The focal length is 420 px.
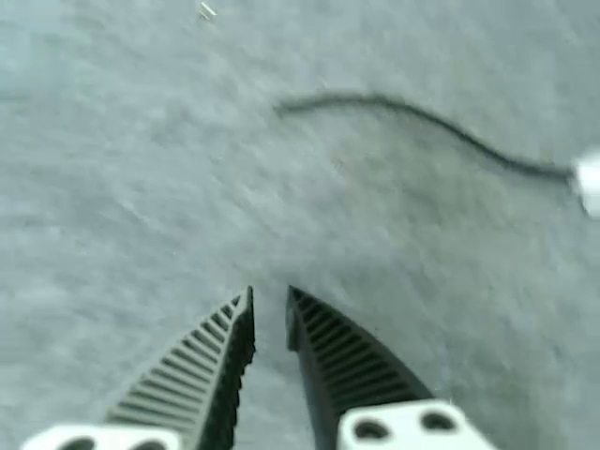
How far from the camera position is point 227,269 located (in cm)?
16.2

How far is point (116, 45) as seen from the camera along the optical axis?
0.174m

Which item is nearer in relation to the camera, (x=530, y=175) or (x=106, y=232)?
(x=106, y=232)

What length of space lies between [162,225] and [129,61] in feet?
0.228

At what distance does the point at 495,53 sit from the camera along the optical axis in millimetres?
191

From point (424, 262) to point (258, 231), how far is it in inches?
2.65

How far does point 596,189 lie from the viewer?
0.170m

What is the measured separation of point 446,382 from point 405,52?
13.9 cm

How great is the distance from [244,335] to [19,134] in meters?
0.124

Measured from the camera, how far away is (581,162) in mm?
175

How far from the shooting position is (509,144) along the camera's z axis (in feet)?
0.602

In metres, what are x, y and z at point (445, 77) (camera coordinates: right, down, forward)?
(0.064, -0.065, 0.186)

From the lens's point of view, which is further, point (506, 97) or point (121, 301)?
point (506, 97)

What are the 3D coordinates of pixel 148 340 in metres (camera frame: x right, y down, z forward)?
(-0.055, 0.042, 0.155)

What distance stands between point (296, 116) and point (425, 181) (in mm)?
60

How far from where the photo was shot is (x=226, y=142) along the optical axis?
171mm

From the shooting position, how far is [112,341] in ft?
0.505

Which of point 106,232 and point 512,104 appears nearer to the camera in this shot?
point 106,232

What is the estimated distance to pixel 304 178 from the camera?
171 millimetres

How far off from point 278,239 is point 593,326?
0.133 m

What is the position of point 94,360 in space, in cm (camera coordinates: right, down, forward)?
(-7.3, 4.8, 15.2)
